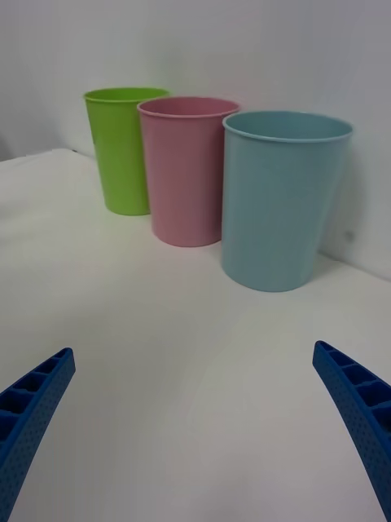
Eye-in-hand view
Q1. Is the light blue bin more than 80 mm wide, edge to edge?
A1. yep

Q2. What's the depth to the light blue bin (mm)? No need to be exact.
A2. 397 mm

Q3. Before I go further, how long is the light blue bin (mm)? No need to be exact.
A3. 261 mm

